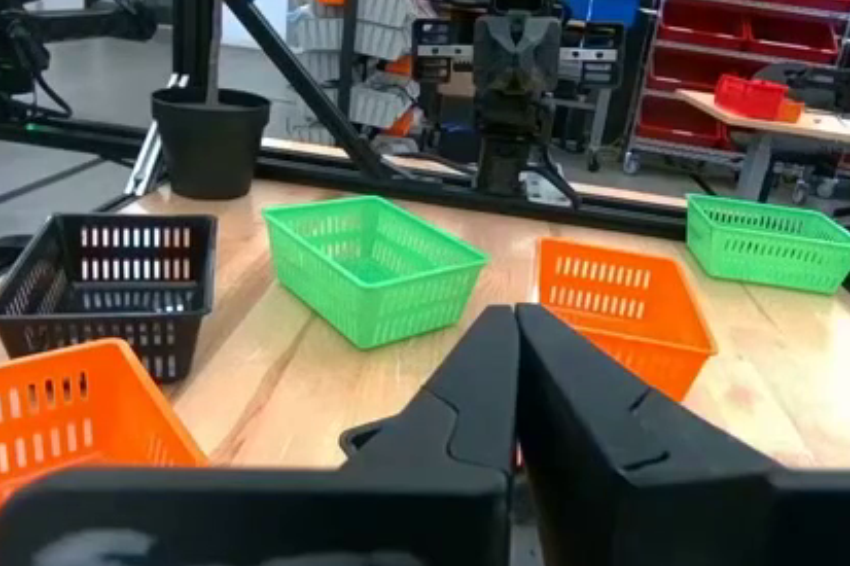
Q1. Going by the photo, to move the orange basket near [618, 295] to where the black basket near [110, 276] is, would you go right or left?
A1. left

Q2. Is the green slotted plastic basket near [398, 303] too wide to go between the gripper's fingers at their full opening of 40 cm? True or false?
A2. false

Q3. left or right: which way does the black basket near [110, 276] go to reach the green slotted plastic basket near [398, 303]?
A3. right

